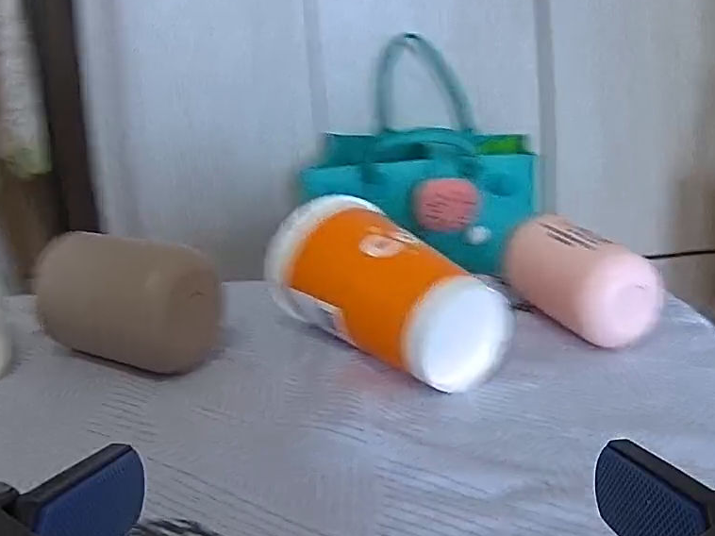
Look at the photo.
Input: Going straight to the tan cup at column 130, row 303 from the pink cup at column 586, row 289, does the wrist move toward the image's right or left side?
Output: left
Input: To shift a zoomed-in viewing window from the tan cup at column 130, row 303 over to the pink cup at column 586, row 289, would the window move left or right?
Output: right
